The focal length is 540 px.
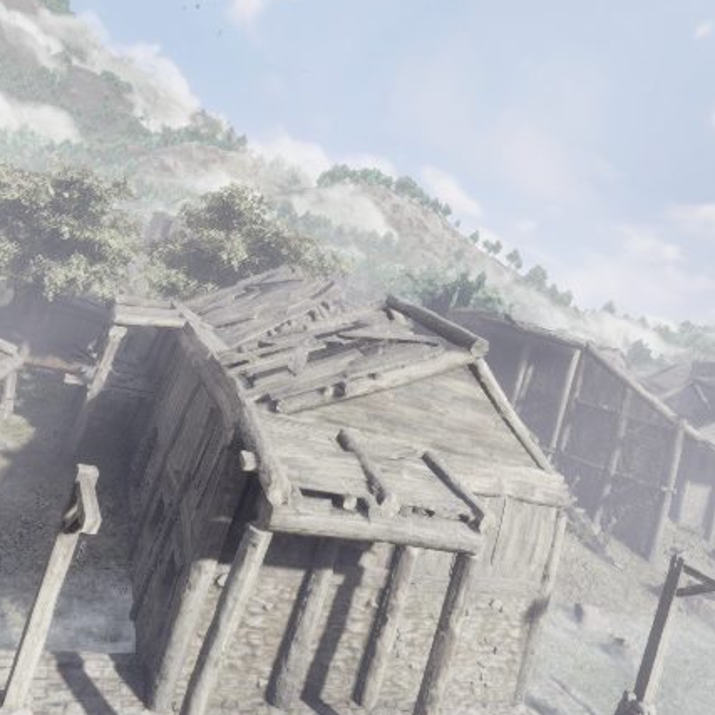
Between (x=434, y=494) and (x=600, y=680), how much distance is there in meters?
12.3

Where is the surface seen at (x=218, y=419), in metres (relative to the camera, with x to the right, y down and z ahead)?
(-3.23, 1.40, 12.27)

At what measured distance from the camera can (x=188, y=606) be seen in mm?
10491

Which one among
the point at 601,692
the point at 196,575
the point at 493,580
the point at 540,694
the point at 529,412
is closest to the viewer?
the point at 196,575

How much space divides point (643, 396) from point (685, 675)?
40.1ft

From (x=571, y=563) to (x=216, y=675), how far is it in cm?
2042

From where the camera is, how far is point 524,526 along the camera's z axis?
48.1 ft

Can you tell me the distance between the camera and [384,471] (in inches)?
432

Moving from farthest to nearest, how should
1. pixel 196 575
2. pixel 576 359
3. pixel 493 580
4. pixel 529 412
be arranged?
1. pixel 529 412
2. pixel 576 359
3. pixel 493 580
4. pixel 196 575

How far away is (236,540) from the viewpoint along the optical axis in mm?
11075

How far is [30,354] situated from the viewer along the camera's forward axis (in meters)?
30.3

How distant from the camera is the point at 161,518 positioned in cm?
1342

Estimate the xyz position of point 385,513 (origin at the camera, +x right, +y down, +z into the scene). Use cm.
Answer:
(46, 274, 993)

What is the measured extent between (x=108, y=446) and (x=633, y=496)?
80.0ft

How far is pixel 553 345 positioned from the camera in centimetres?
2829

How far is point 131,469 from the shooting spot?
1837 centimetres

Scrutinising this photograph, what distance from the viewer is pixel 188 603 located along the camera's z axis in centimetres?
1049

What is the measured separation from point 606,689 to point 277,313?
15.7 metres

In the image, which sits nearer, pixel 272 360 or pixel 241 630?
pixel 241 630

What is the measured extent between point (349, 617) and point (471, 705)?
14.9ft

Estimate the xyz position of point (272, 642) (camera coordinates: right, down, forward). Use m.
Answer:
(-1.86, 5.95, 11.81)

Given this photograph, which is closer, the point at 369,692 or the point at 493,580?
the point at 369,692

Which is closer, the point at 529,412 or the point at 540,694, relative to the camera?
the point at 540,694
